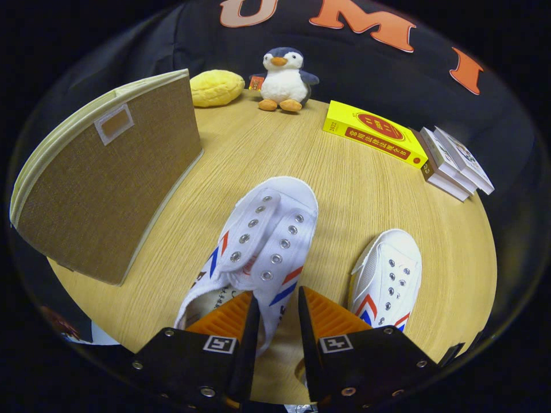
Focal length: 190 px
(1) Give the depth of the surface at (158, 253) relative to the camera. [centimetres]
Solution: About 18.5 centimetres
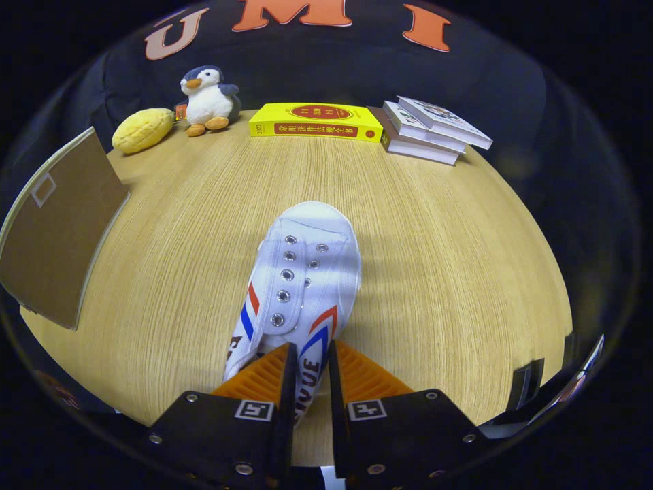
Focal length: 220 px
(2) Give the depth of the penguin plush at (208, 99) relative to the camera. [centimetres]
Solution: About 33.6 centimetres
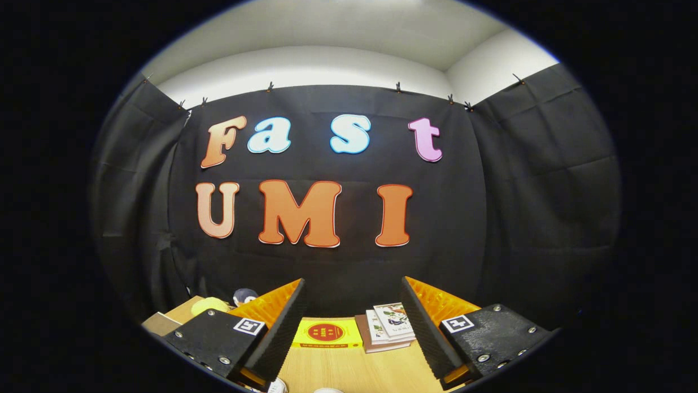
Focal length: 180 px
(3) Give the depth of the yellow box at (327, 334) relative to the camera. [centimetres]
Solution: About 45.5 centimetres
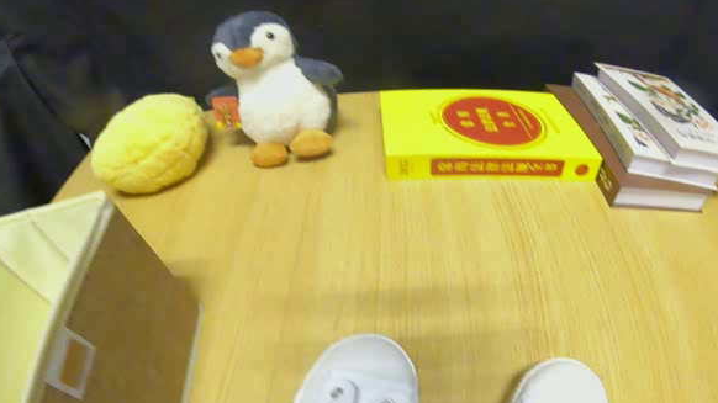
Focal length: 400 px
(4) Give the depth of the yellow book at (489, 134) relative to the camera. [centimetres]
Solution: About 46.0 centimetres
